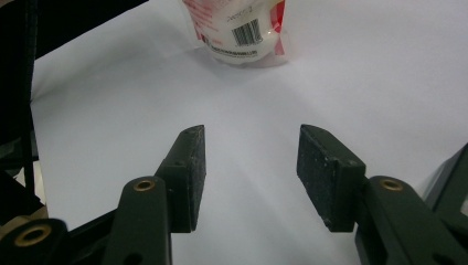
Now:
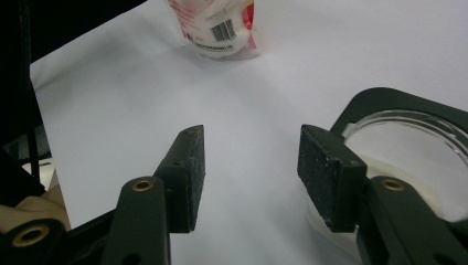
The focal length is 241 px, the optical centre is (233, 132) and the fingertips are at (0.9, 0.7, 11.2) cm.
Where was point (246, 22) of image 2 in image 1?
[275, 23]
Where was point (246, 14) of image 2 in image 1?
[275, 14]
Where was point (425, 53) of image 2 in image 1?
out of view
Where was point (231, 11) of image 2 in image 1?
[257, 10]
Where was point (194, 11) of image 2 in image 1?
[213, 9]
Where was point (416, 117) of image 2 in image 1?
out of view
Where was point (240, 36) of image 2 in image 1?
[266, 40]
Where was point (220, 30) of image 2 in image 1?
[243, 32]
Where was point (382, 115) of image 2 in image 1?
out of view
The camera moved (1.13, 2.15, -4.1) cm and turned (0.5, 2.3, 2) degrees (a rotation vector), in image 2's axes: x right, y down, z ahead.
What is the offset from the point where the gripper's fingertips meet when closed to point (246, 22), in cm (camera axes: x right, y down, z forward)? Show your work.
Match in image 1: (275, 23)
Lens distortion: small
Without the rotation = (275, 23) rotated by (-0.5, -2.3, -2) degrees = (261, 25)
Shift in x = 261 - 246 = 15 px
Pixels from centre = 261 - 233 = 28 px
Depth = (focal length · move right - pixels from centre · move ahead) / shift = (241 · 1.13 - 28 · (-4.1)) / 15 = (272.33 - (-114.8)) / 15 = 387.13 / 15 = 25.8 cm
Right of the camera = (x - centre x) · depth / focal length = (246 - 233) · 25.8 / 241 = 1.4 cm
Down from the camera = (y - centre y) · depth / focal length = (22 - 132) · 25.8 / 241 = -11.8 cm
Offset = (right, down, depth) - fingertips = (1.4, -11.8, 25.8) - (0.9, 0.7, 11.2) = (0.5, -12.5, 14.6) cm
Between the fingers? no
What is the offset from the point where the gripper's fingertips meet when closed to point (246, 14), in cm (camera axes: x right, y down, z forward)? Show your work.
Match in image 1: (275, 14)
Lens distortion: small
Without the rotation = (275, 14) rotated by (-0.5, -2.3, -2) degrees = (261, 16)
Shift in x = 261 - 246 = 15 px
Pixels from centre = 261 - 233 = 28 px
Depth = (focal length · move right - pixels from centre · move ahead) / shift = (241 · 1.13 - 28 · (-4.1)) / 15 = (272.33 - (-114.8)) / 15 = 387.13 / 15 = 25.8 cm
Right of the camera = (x - centre x) · depth / focal length = (246 - 233) · 25.8 / 241 = 1.4 cm
Down from the camera = (y - centre y) · depth / focal length = (14 - 132) · 25.8 / 241 = -12.6 cm
Offset = (right, down, depth) - fingertips = (1.4, -12.6, 25.8) - (0.9, 0.7, 11.2) = (0.5, -13.3, 14.6) cm
Between the fingers? no
